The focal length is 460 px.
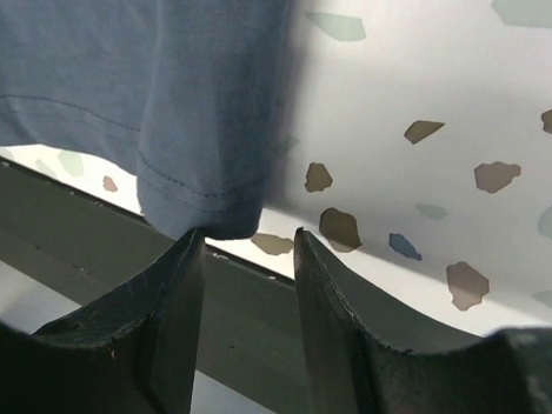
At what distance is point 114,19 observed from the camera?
0.430 ft

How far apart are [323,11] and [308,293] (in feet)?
0.22

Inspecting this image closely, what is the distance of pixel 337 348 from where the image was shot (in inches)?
3.04

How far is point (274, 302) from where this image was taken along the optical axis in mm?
193

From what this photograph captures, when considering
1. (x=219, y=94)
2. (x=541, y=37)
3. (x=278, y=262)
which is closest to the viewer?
(x=541, y=37)

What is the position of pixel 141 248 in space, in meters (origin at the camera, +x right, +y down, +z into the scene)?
(-0.064, 0.020, 0.217)

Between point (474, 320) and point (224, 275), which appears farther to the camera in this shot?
point (224, 275)

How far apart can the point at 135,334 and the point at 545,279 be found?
0.357 feet

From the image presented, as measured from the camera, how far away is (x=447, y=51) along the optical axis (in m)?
0.10

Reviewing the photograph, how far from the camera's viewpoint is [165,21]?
11.3 centimetres

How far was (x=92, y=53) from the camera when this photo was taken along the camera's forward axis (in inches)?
5.63

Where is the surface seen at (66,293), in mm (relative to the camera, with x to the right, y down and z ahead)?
(-139, 58, 302)

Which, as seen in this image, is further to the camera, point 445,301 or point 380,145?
point 445,301

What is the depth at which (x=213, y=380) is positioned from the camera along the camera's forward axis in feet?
0.89

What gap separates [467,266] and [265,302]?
0.09 meters

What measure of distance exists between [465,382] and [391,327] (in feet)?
0.12

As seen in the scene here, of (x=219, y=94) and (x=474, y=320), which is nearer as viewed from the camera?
(x=219, y=94)

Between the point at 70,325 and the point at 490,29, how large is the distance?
0.10 meters

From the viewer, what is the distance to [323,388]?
0.308 ft

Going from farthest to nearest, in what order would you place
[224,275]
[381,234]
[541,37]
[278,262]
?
[224,275] → [278,262] → [381,234] → [541,37]

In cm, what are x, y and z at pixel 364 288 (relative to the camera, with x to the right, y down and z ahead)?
(1.8, 1.7, 9.7)

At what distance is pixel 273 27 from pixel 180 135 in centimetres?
4.2

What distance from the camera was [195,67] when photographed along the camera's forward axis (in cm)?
11.7
